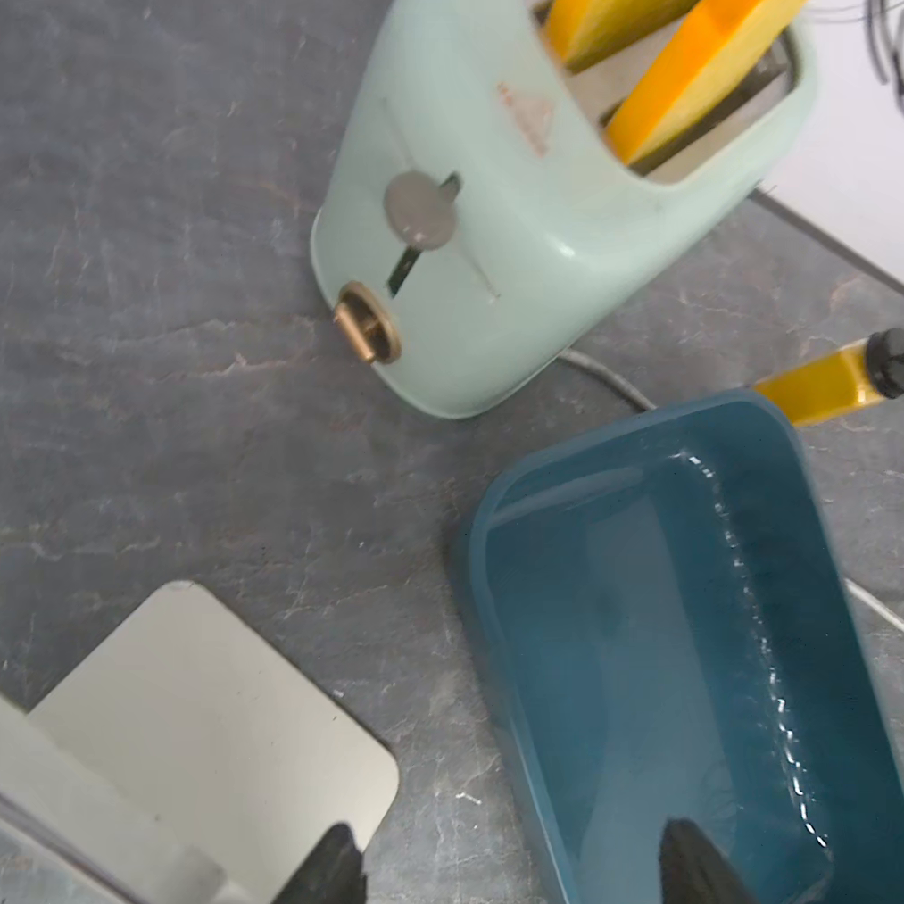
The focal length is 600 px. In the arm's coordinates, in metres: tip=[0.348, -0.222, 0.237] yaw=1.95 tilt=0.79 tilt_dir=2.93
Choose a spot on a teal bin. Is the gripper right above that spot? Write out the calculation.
Teal bin: at (642, 568)
Spot straight below the gripper: (282, 681)
Error right in the picture: about 0.221 m
Error up in the picture: about 0.056 m
Picture right, in the arm's axes = (cos(yaw), sin(yaw)) = (cos(1.95), sin(1.95)) = (-0.370, 0.929)
Picture up, in the arm's axes = (-sin(yaw), cos(yaw)) = (-0.929, -0.370)
Move = error right * picture right + error up * picture up = 0.221 * (-0.370, 0.929) + 0.056 * (-0.929, -0.370) = (-0.134, 0.185) m
Target = tip + move = (0.348, -0.222) + (-0.134, 0.185) = (0.214, -0.037) m
Length of the move = sqrt((-0.134)^2 + 0.185^2) = 0.228 m
Lined up (within 0.02 m)? 0.228 >= 0.02, so no
